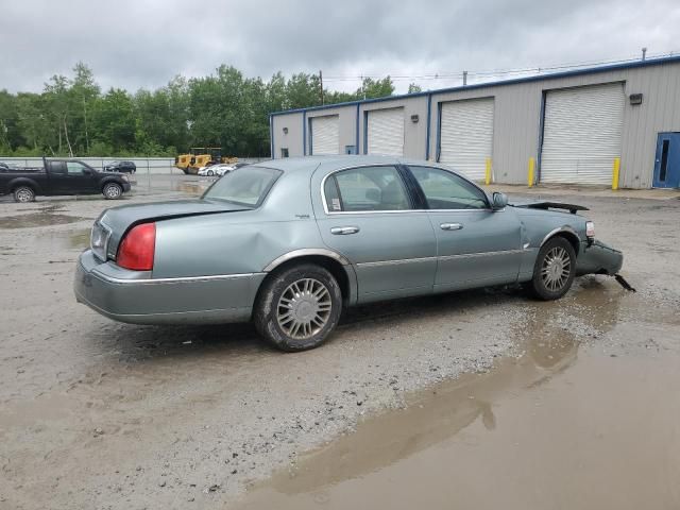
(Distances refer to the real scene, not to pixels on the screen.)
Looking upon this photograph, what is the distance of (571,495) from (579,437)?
60 centimetres

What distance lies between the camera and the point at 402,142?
115 ft

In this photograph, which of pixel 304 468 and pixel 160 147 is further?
pixel 160 147

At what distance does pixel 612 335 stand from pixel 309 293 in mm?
2752

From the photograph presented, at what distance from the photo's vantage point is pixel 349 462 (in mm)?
2992

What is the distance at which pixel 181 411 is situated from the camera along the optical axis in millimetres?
3527

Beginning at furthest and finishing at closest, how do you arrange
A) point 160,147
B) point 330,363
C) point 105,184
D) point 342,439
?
point 160,147 → point 105,184 → point 330,363 → point 342,439

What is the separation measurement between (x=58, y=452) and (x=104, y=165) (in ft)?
182

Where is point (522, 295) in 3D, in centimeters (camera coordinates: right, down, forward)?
(204, 46, 631)

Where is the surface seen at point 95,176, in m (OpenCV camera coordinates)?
(-8.89, -2.84, 20.45)

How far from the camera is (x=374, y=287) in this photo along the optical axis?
15.6 feet

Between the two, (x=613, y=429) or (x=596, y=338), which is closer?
(x=613, y=429)

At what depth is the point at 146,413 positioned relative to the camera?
3.49m

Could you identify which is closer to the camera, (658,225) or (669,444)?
(669,444)

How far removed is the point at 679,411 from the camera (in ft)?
11.7

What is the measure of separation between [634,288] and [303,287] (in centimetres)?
433

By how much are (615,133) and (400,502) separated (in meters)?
25.7

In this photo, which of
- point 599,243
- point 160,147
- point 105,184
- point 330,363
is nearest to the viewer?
point 330,363

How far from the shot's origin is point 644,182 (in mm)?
23469

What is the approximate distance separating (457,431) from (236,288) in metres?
1.85

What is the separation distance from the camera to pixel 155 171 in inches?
2311

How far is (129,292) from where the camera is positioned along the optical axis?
3.88 meters

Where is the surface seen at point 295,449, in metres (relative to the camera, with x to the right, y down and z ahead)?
(-0.24, 1.07, 3.10)
